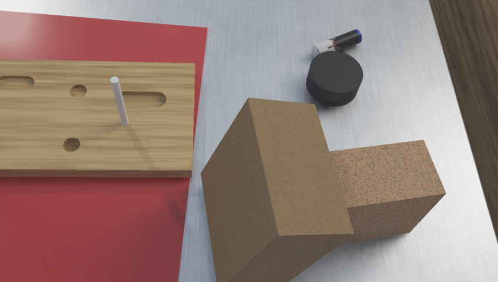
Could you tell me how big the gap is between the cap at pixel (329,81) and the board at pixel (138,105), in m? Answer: about 0.102m
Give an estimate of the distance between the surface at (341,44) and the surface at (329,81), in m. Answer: about 0.056m
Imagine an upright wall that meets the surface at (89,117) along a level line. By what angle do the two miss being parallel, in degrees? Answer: about 90 degrees
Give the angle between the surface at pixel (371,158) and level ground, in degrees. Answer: about 0 degrees
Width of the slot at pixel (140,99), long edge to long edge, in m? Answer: about 0.016m
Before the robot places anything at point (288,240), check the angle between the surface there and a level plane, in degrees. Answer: about 90 degrees
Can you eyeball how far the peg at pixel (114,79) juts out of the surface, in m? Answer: about 0.056m
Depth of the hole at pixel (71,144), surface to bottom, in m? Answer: about 0.007m
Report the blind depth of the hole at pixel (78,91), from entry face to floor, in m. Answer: about 0.004m
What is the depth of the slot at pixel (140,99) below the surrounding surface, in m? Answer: about 0.006m
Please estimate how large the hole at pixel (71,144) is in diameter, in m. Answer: about 0.013m
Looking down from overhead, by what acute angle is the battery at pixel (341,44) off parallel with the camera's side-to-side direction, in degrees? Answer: about 29 degrees
